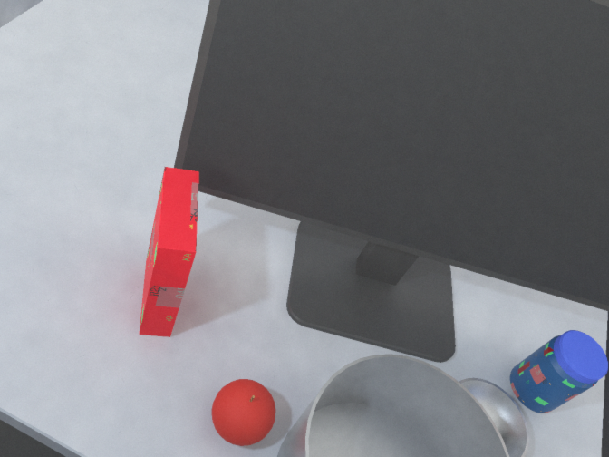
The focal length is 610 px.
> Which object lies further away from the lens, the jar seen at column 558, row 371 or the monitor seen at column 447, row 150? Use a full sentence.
Seen from the camera, of the jar seen at column 558, row 371 and the monitor seen at column 447, row 150 the further one is the jar.
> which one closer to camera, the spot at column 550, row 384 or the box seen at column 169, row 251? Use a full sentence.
Comparing the spot at column 550, row 384 and the box seen at column 169, row 251, the smaller distance from the camera belongs to the box seen at column 169, row 251.
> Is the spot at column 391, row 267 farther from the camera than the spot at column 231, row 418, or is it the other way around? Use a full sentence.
Comparing how far the spot at column 391, row 267 and the spot at column 231, row 418 are from the camera, the farther is the spot at column 391, row 267.
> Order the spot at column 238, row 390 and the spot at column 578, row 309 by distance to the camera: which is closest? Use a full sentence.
Of the spot at column 238, row 390 and the spot at column 578, row 309, the shallower in depth is the spot at column 238, row 390.
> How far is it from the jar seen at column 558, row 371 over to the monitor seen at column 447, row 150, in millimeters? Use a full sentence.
The real-world distance between the jar seen at column 558, row 371 and the monitor seen at column 447, row 150 is approximately 293 millimetres.
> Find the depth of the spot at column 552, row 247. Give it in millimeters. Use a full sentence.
From where the picture was taken, the spot at column 552, row 247 is about 690 millimetres away.
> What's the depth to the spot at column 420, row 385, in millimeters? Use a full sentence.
Looking through the camera, the spot at column 420, row 385 is about 631 millimetres away.
